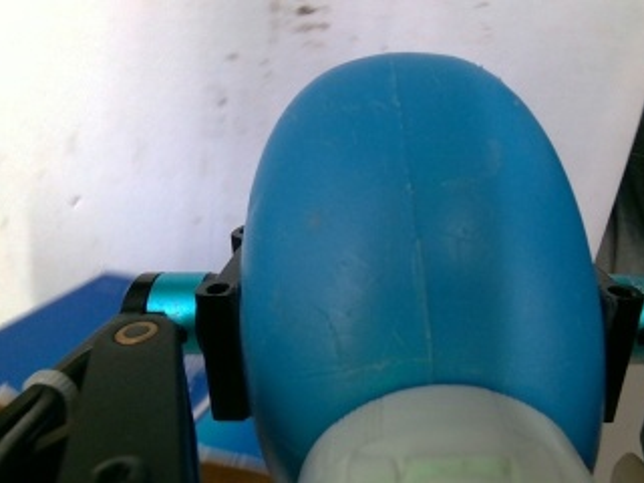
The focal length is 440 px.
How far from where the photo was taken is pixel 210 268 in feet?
1.195

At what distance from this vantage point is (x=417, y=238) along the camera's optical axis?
0.231ft

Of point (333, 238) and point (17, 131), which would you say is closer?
point (333, 238)

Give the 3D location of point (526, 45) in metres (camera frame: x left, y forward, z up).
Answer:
(-0.137, 0.281, 0.132)

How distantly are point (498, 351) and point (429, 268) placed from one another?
0.64 inches

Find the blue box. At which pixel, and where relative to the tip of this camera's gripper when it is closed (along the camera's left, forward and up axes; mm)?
(55, 323), offset (192, 187, -46)

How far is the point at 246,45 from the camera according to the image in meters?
0.311

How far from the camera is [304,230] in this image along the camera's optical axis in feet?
0.245

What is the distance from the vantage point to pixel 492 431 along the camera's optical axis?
55mm

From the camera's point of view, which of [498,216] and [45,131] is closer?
[498,216]

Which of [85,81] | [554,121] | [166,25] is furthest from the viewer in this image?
[85,81]

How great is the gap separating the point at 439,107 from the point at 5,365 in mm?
276

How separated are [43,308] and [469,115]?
0.326 metres

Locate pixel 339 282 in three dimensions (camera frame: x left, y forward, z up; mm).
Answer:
(-3, 71, -7)

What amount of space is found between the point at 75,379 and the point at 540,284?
0.081 m

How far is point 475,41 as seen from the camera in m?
0.286

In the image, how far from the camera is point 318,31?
0.984 feet

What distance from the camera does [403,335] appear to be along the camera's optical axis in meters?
0.067
